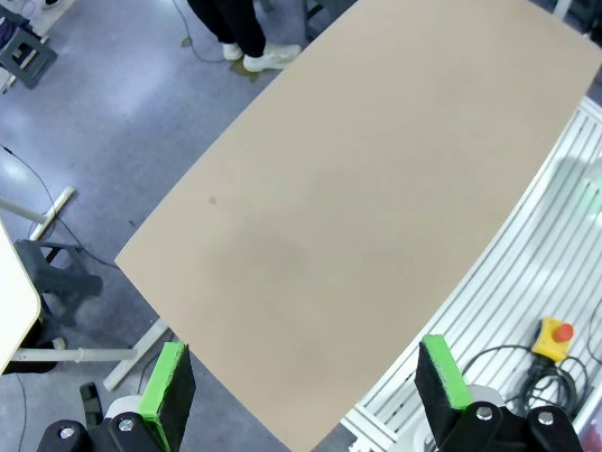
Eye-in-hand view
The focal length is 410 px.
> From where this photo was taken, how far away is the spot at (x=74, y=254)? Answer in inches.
~76.3 inches.
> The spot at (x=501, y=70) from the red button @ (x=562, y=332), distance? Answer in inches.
~23.5 inches.
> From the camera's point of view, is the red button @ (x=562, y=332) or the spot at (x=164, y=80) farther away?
The spot at (x=164, y=80).
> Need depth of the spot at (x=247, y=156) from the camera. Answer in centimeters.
~87.9 centimeters.
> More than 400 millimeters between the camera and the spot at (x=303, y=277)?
Yes.
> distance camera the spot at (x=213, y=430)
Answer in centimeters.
~160.5 centimeters.
